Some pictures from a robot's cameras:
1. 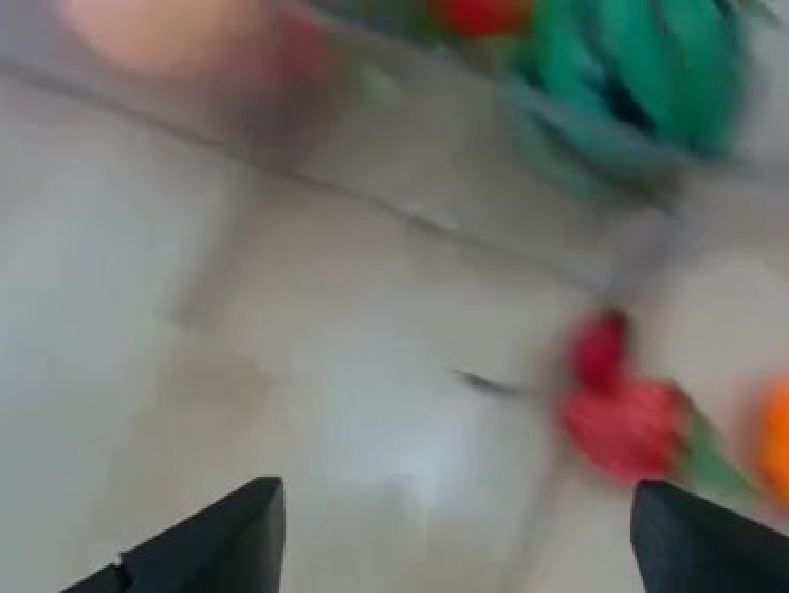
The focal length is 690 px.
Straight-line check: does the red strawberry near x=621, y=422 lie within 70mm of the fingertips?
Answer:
no
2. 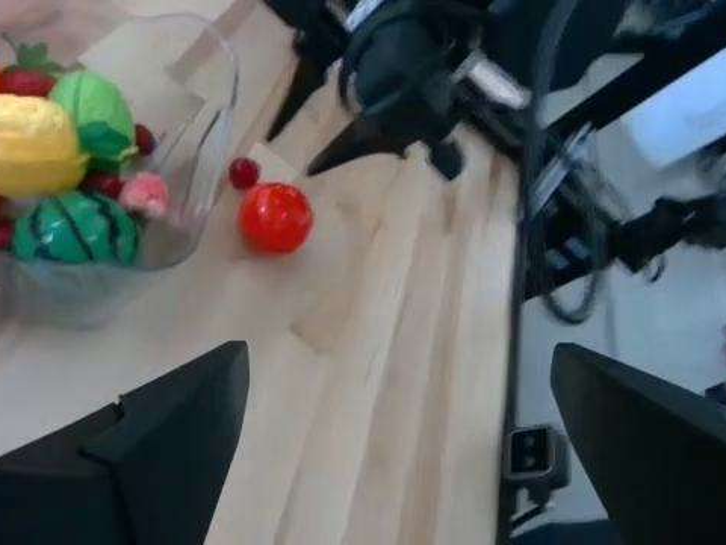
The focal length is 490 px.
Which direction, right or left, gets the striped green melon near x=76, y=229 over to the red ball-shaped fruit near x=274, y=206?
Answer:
right
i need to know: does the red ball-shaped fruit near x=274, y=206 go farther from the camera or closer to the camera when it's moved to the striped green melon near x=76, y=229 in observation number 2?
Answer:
closer
